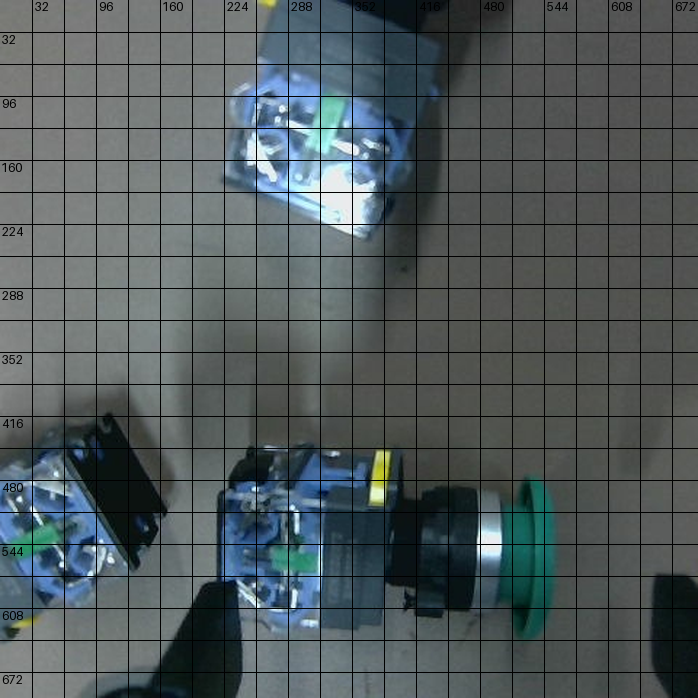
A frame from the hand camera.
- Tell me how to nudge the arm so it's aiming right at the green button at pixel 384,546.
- 0.013m to the left and 0.013m up.
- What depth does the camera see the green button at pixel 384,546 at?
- 0.157m.
